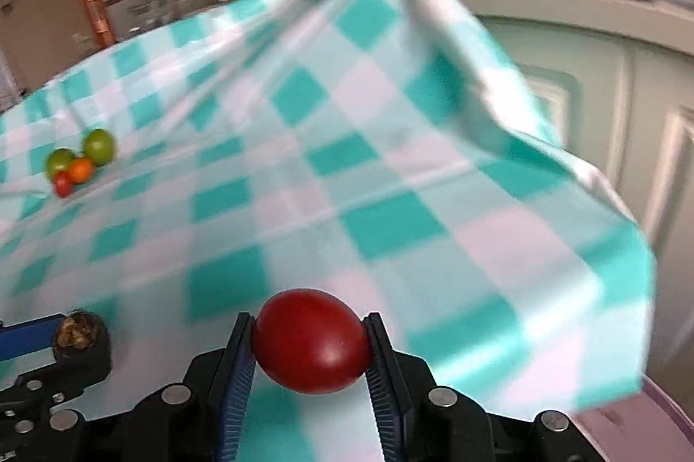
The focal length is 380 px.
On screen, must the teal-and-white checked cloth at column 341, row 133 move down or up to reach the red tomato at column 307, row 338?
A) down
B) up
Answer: A
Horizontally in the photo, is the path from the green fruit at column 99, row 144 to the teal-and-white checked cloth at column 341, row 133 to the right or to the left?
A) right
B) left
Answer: A
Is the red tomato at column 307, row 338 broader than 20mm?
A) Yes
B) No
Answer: A
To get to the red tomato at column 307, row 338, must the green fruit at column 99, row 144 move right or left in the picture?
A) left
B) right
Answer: B
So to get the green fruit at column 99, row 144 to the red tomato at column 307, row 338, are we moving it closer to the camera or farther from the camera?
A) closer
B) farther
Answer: A
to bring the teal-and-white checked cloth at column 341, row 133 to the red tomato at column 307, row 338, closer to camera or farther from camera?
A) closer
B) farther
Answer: A
